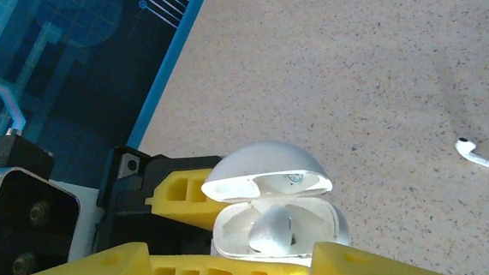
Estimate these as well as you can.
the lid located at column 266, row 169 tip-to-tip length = 1.6 inches
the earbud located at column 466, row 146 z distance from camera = 10.8 inches
